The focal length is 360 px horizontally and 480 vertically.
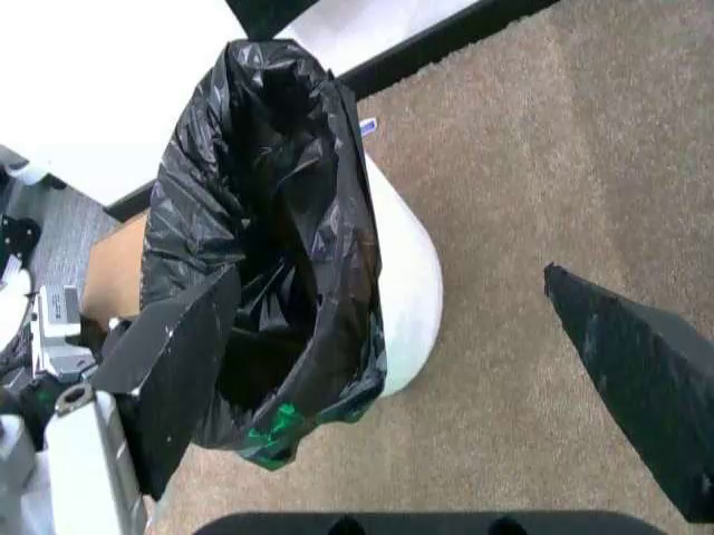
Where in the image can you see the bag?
(280, 223)

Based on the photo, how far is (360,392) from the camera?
0.849ft

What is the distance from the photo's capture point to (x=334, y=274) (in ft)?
0.77

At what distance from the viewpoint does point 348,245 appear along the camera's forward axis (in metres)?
0.24

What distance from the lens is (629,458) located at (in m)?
0.36

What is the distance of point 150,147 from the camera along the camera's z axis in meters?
0.66

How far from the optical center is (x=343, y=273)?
0.779ft

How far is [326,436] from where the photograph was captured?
52.9 cm
